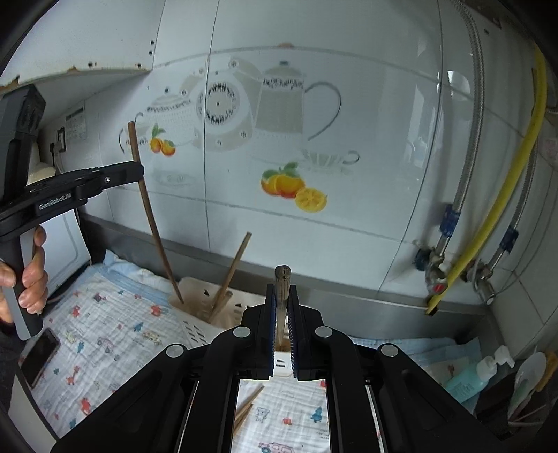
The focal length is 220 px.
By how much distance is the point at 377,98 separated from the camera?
0.21 m

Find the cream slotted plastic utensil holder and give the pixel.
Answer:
[206,313]

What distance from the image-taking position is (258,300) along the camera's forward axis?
29.4cm

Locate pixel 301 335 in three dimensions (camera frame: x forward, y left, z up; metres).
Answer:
(0.076, -0.009, -0.038)

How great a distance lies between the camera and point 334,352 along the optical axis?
63 millimetres

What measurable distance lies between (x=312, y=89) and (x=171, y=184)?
287 mm

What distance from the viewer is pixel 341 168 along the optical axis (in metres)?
0.27

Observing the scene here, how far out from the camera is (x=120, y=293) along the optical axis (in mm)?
406

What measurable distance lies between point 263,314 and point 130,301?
0.46 m

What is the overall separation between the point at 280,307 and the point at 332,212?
8.61 inches

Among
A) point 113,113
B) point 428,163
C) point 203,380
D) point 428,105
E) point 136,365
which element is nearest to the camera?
point 203,380

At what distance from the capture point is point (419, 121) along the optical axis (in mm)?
206

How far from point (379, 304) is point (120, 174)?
16.08 inches

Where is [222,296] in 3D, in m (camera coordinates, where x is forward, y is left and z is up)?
(0.293, 0.080, -0.085)

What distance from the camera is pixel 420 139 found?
21.8cm

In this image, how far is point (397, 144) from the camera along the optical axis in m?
0.23

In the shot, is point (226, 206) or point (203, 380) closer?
point (203, 380)
